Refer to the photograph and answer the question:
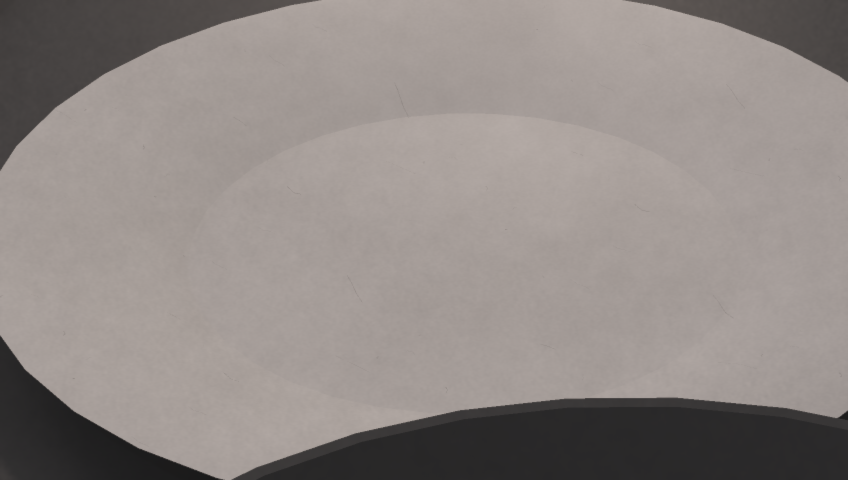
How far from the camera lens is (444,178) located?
690 millimetres

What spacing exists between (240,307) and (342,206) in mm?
48

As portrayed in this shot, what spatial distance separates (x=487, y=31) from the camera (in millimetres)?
736

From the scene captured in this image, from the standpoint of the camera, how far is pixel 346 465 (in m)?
0.53

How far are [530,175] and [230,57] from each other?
89 millimetres

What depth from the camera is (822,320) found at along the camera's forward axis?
2.041 feet

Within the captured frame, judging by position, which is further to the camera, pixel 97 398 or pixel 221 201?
pixel 221 201

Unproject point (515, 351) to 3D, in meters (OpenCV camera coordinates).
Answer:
(0.020, 0.025, 0.627)

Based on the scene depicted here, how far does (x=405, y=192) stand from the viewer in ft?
2.25

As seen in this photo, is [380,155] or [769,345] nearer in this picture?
[769,345]

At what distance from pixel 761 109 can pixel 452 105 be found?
0.08m

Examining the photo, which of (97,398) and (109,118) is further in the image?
(109,118)

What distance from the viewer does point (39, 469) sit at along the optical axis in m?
0.60

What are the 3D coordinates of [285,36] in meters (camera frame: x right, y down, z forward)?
(-0.036, -0.053, 0.733)

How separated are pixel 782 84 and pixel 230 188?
0.14 meters

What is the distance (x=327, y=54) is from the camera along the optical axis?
0.73m

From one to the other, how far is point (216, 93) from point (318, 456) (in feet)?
0.67

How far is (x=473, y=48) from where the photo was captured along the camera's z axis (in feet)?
2.40

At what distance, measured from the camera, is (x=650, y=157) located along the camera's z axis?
697 millimetres

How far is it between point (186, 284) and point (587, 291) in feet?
0.30

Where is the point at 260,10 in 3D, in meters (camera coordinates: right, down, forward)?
(-0.045, -0.063, 0.774)
